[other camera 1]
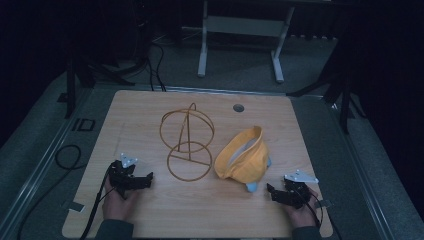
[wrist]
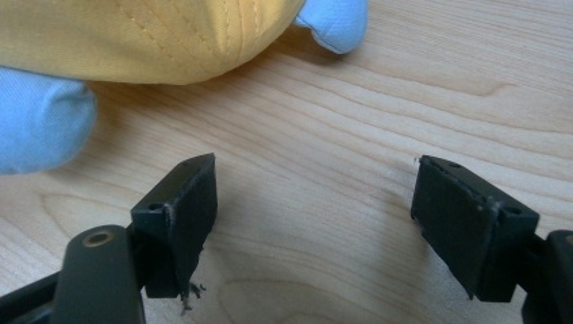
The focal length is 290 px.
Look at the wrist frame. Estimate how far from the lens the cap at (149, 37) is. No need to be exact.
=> 86 millimeters
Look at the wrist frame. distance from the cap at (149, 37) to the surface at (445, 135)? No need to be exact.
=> 119 millimeters
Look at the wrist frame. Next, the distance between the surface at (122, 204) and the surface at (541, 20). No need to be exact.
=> 229 millimeters
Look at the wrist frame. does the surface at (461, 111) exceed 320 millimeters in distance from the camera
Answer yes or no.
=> no
